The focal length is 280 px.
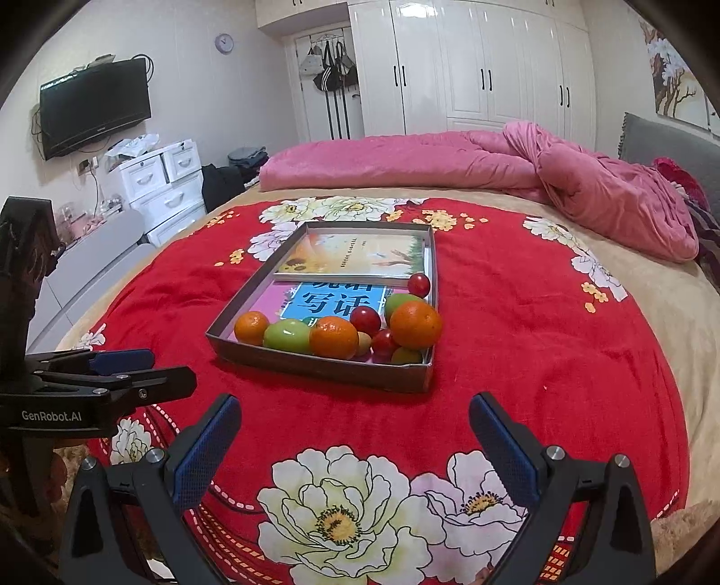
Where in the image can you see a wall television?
(95, 106)

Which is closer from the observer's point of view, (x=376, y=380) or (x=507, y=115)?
(x=376, y=380)

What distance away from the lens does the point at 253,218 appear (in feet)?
1.912

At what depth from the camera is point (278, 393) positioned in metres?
0.240

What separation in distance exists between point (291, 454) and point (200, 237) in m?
0.560

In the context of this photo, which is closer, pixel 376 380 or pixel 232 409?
pixel 232 409

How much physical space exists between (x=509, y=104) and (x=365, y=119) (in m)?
1.407

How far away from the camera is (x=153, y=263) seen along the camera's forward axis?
475 millimetres

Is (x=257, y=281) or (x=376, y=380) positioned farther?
(x=257, y=281)

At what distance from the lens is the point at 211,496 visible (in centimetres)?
16.4

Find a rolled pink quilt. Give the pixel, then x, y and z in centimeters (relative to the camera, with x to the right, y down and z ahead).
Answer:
(450, 162), at (27.0, -44.0, 67.8)

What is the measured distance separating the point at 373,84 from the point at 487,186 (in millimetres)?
2184

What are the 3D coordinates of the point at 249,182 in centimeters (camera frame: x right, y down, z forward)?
(-75.5, -92.9, 168.0)

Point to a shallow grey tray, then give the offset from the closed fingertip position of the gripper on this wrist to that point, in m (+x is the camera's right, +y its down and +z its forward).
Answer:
(324, 367), offset (-0.028, 0.008, 0.101)

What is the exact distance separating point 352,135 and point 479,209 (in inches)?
121.73

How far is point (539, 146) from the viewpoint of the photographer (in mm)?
569

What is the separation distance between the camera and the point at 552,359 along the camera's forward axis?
0.726 feet

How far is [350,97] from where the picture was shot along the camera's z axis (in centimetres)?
251.7

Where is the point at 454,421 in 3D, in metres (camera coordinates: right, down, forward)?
(0.076, 0.083, 0.195)

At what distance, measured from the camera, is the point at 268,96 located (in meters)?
2.195
